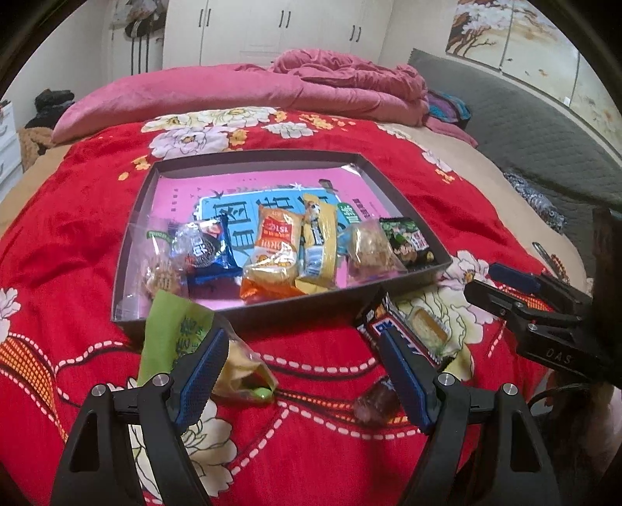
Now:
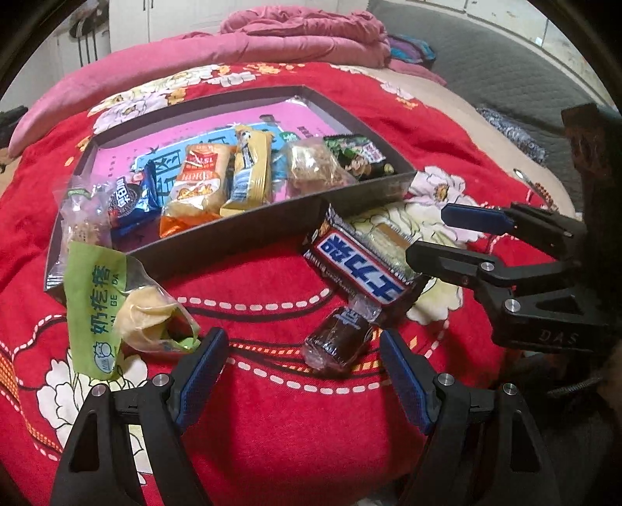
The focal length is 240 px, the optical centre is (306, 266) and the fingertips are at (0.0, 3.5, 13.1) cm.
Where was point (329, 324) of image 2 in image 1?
[376, 388]
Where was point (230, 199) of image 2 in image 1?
[304, 272]
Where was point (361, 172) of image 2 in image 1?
[408, 258]
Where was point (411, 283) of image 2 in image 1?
[439, 363]
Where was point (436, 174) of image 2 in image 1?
[466, 259]
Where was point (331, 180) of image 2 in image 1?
[385, 266]
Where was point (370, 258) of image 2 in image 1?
[414, 341]
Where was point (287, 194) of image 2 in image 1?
[348, 273]
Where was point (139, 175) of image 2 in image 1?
[215, 227]
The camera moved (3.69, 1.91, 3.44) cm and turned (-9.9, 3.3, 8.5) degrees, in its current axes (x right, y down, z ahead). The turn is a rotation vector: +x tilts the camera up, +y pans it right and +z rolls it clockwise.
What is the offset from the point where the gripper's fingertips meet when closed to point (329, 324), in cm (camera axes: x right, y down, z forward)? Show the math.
Match in image 1: (376, 388)
Lens distortion: too large to triangulate
Depth by eye ~ 11.7 cm
Right of the camera = (x - centre x) * depth / focal length = (329 - 306) * 11.7 / 240 = 1.1 cm
Down from the camera = (y - centre y) * depth / focal length = (324 - 266) * 11.7 / 240 = 2.8 cm
Offset = (right, down, depth) - fingertips = (1.1, 2.8, 11.7) - (0.0, 3.5, 13.1) = (1.1, -0.7, -1.4) cm
Between the fingers? yes
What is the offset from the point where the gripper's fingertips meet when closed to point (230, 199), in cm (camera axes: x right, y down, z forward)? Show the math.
Match in image 1: (304, 272)
Lens distortion: too large to triangulate
Depth by eye ~ 15.1 cm
Right of the camera ~ -5.1 cm
Down from the camera ~ -4.5 cm
Offset = (right, down, depth) - fingertips = (-5.1, -4.5, 15.1) - (0.0, 3.5, 13.1) = (-5.1, -8.0, 2.0) cm
Between the fingers? no
